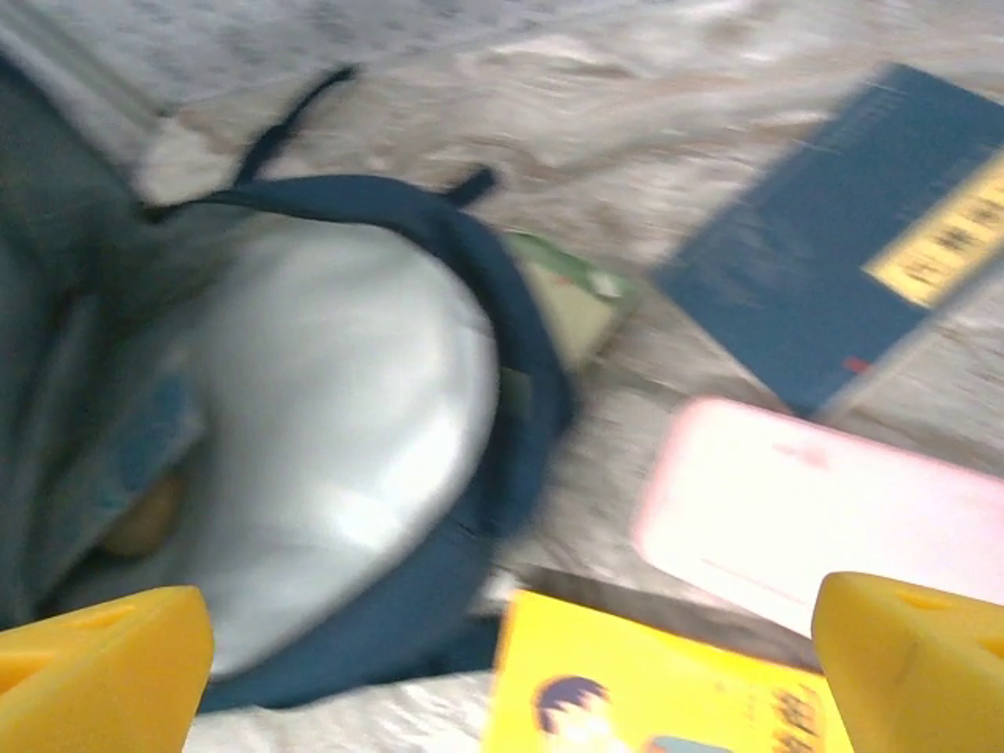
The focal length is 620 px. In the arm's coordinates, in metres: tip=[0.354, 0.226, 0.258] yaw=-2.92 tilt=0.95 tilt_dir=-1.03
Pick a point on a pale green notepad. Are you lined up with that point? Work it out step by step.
Pale green notepad: at (573, 298)
Spot straight below the gripper: (712, 636)
Error right in the image ≈ -0.057 m
Error up in the image ≈ 0.198 m
Image right, in the arm's axes = (cos(yaw), sin(yaw)) = (cos(-2.92), sin(-2.92)) = (-0.976, -0.220)
Image up, in the arm's axes = (-sin(yaw), cos(yaw)) = (0.220, -0.976)
Move = error right * image right + error up * image up = -0.057 * (-0.976, -0.220) + 0.198 * (0.220, -0.976) = (0.099, -0.181) m
Goal = tip + move = (0.354, 0.226) + (0.099, -0.181) = (0.453, 0.045) m
Length of the move = sqrt(0.099^2 + (-0.181)^2) = 0.206 m
Lined up (within 0.02 m)? 0.206 >= 0.02, so no
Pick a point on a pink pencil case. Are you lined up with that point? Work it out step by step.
Pink pencil case: at (814, 504)
Spot straight below the gripper: (712, 636)
Error right in the image ≈ 0.054 m
Error up in the image ≈ 0.052 m
Image right, in the arm's axes = (cos(yaw), sin(yaw)) = (cos(-2.92), sin(-2.92)) = (-0.976, -0.220)
Image up, in the arm's axes = (-sin(yaw), cos(yaw)) = (0.220, -0.976)
Move = error right * image right + error up * image up = 0.054 * (-0.976, -0.220) + 0.052 * (0.220, -0.976) = (-0.041, -0.063) m
Goal = tip + move = (0.354, 0.226) + (-0.041, -0.063) = (0.313, 0.163) m
Length of the move = sqrt((-0.041)^2 + (-0.063)^2) = 0.075 m
Lined up (within 0.02 m)? 0.075 >= 0.02, so no
